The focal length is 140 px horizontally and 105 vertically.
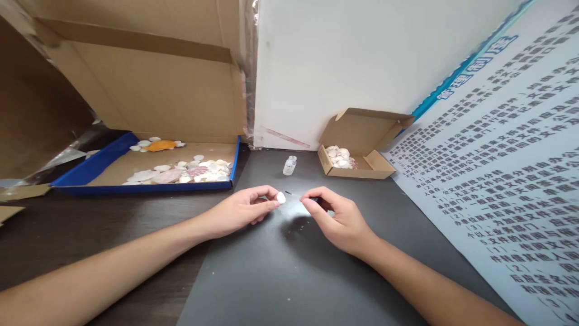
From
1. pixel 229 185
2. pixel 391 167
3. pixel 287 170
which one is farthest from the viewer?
pixel 391 167

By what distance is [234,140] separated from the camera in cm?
40.9

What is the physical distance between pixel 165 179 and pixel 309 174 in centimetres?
29.7

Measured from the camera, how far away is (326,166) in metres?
0.366

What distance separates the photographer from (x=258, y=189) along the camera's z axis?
22.3 cm

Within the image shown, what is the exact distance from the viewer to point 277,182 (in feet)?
1.080

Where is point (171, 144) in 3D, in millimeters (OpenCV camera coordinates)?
(-296, -59, 370)

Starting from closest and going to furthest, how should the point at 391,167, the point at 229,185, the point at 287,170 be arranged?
the point at 229,185
the point at 287,170
the point at 391,167

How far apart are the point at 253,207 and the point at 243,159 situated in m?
0.213

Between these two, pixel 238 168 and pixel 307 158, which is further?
pixel 307 158

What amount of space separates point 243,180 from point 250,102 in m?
0.229

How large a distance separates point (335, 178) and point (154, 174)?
40.6cm

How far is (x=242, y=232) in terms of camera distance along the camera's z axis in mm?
230

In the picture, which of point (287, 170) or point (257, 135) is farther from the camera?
point (257, 135)

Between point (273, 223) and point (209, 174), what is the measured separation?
0.558ft

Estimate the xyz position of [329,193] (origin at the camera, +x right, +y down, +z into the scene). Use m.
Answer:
(0.062, 0.059, 0.197)

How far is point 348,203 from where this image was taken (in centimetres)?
18.9

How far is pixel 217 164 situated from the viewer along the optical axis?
327 millimetres

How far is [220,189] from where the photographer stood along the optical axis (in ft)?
0.941

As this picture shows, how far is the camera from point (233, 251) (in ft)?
0.663

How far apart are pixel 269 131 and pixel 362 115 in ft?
0.751

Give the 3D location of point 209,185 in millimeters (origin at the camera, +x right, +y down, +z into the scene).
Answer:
(-146, 60, 272)
